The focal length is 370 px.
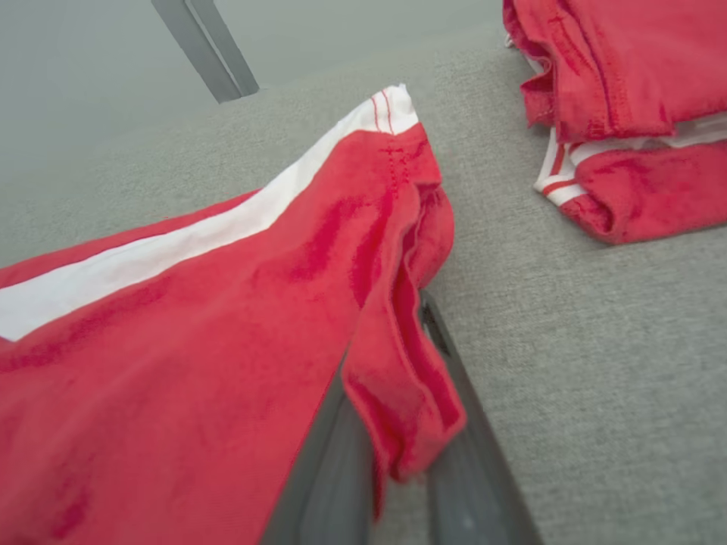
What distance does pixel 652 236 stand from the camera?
132mm

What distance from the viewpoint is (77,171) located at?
30.6 centimetres

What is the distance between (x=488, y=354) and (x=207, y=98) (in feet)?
2.128

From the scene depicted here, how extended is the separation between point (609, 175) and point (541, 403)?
90mm

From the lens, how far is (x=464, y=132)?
0.197m

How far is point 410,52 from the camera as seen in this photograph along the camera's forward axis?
0.275 metres

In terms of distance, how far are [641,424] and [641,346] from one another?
0.99 inches

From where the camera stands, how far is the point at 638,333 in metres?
0.118

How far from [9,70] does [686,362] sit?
0.859 meters

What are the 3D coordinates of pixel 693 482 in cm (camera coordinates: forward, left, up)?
(9.5, -9.1, -5.8)

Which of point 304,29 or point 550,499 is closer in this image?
point 550,499

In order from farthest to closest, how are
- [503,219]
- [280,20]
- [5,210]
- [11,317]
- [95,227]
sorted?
[280,20], [5,210], [95,227], [11,317], [503,219]

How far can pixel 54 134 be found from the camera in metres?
0.656

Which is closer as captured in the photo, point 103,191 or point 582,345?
point 582,345

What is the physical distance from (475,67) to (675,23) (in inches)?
4.29

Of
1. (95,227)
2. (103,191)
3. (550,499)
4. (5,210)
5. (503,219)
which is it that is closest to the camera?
(550,499)

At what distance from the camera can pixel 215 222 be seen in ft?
0.594

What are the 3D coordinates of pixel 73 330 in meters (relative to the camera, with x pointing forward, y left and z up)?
(0.167, 0.127, -0.025)

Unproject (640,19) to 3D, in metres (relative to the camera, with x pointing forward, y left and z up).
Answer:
(0.159, -0.127, 0.117)

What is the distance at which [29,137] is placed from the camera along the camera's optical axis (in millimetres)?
659

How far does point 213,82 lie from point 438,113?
1.698ft

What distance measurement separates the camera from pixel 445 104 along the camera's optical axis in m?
0.218

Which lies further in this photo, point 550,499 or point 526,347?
point 526,347
